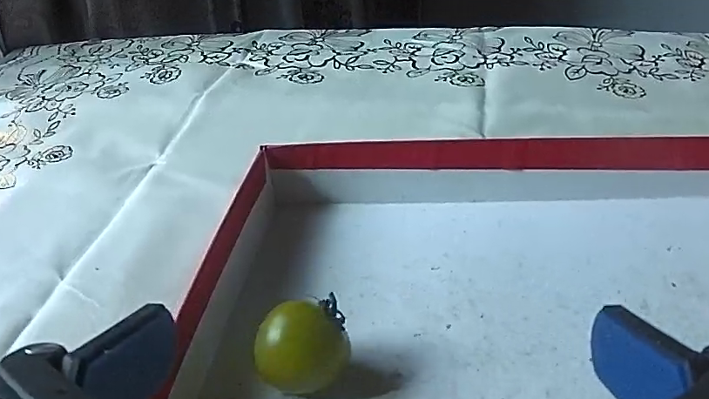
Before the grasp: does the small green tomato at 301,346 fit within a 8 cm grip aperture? Yes
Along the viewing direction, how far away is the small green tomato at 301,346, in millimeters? 218 mm
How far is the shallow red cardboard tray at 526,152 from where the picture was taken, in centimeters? 32.5 cm
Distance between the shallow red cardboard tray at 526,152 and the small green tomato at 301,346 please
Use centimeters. 16.1 cm
